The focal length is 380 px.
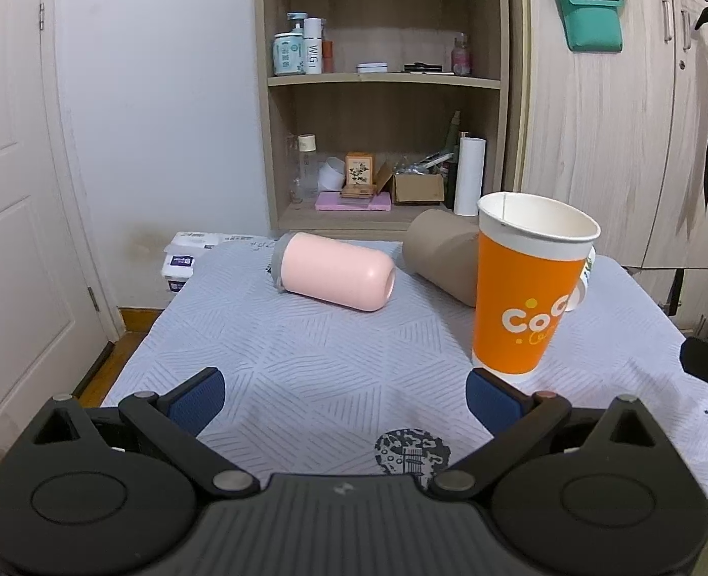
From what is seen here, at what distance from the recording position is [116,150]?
0.970m

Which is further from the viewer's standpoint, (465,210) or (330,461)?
(465,210)

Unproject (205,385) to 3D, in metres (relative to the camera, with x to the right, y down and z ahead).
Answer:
(-0.050, 0.033, 0.117)

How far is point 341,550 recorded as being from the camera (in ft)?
0.145

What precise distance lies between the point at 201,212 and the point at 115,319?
0.591 meters

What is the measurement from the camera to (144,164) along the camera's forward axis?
3.288 ft

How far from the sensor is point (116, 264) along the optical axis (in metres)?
1.166

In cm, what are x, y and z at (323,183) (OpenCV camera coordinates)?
(-7.3, -25.3, 88.2)

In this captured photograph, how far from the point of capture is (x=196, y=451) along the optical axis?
0.067m

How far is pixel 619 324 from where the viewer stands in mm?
307

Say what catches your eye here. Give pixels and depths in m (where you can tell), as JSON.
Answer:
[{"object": "cloth-covered table", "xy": [311, 355], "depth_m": 0.278}, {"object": "pink cup", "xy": [334, 273], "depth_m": 0.326}, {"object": "orange CoCo paper cup", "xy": [529, 294]}, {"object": "brown cup", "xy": [443, 254], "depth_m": 0.349}]

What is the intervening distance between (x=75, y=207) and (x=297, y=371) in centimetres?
122.0

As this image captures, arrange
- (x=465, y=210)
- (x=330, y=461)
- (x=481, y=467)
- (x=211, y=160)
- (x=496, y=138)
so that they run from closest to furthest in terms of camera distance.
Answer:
(x=481, y=467) → (x=330, y=461) → (x=496, y=138) → (x=465, y=210) → (x=211, y=160)

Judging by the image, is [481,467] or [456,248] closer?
[481,467]

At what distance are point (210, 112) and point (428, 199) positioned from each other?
2.150ft

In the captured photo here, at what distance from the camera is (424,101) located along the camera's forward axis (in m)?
0.850

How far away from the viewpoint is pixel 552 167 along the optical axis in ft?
2.018

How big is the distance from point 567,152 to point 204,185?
0.961 meters
